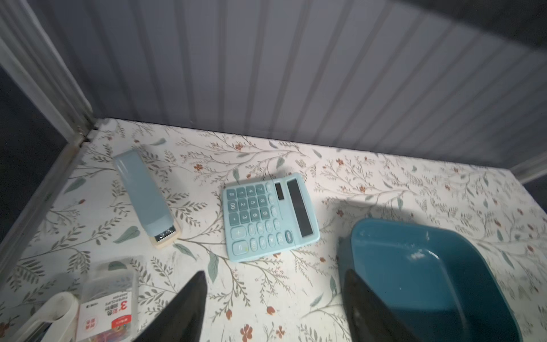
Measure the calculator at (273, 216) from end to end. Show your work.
True size ≈ 14.6 cm
Opposite edges: (225, 226), (313, 208)
Size in the image = sqrt((313 - 225)^2 + (226 - 208)^2) = 90 px
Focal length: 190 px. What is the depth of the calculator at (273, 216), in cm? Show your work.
Depth = focal length * true size / size in the image = 190 * 14.6 / 90 = 30.8 cm
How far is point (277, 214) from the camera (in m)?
0.322
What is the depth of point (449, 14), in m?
0.279
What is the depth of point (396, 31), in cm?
29.2
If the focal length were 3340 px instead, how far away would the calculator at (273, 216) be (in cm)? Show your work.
Depth = focal length * true size / size in the image = 3340 * 14.6 / 90 = 541.8 cm
